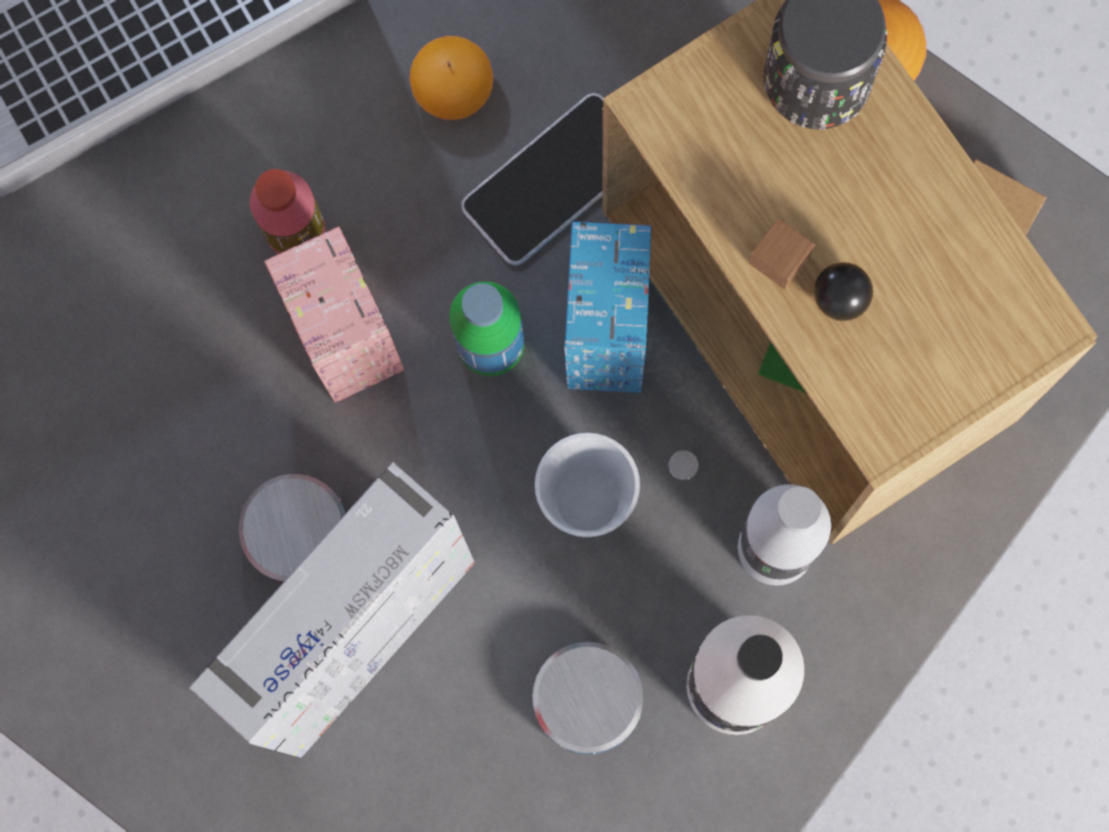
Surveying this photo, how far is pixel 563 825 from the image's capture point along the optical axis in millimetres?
1887

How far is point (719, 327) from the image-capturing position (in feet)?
6.38

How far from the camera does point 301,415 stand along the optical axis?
6.384ft

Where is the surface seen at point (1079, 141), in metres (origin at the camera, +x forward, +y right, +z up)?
(2.803, 0.606, 0.316)

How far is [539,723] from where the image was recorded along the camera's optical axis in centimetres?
187.1

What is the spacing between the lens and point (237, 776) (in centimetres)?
189.8

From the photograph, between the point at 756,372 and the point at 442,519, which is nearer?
the point at 442,519

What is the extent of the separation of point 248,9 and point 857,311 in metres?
0.65

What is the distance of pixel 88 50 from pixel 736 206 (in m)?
0.62

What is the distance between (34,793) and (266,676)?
116.2 centimetres

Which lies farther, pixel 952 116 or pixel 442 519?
pixel 952 116

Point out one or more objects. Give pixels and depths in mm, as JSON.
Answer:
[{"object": "bottle", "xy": [487, 328], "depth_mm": 1826}, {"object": "box", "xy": [335, 314], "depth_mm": 1799}]

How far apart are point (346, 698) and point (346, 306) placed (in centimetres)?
30.6

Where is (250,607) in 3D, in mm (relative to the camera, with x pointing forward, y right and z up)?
(1920, -240, -152)

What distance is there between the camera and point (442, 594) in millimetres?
1899

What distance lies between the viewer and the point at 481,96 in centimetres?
194.5

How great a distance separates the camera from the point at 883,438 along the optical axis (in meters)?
1.63
